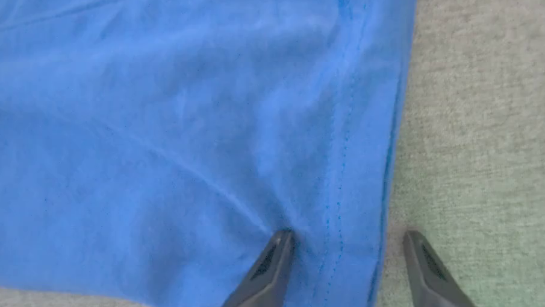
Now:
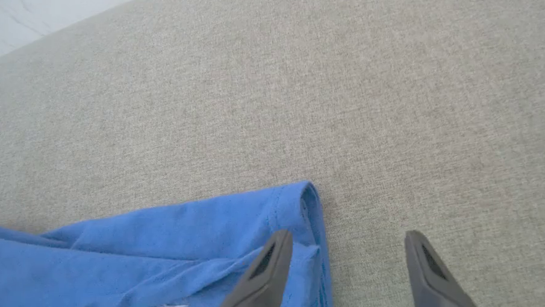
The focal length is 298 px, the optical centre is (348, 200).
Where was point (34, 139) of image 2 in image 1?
out of view
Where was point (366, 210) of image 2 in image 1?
[464, 19]
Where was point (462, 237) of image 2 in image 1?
out of view
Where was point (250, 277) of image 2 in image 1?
on the gripper
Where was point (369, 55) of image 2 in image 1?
out of view
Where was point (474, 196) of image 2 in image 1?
out of view
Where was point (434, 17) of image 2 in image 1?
out of view
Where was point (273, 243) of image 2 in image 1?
on the gripper
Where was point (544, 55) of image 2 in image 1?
out of view
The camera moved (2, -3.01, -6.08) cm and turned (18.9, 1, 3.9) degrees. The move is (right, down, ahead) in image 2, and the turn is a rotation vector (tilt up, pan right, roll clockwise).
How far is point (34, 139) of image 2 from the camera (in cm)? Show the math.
Same point in image 1: out of view, so can't triangulate
Depth ~ 22.7 cm
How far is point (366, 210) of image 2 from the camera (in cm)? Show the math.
Same point in image 1: (464, 19)
Lens distortion: small
With the camera's turn undone = (464, 19) rotated by (-18.9, -1, -3.9) degrees = (436, 129)
Disparity in y = 129 - 210 = -81 px
Pixels from centre = 129 - 200 = -71 px
Depth = (focal length * move down - pixels from centre * move ahead) / disparity = (298 * (-3.01) - (-71) * (-6.08)) / (-81) = (-896.98 - 431.68) / (-81) = -1328.66 / (-81) = 16.4 cm
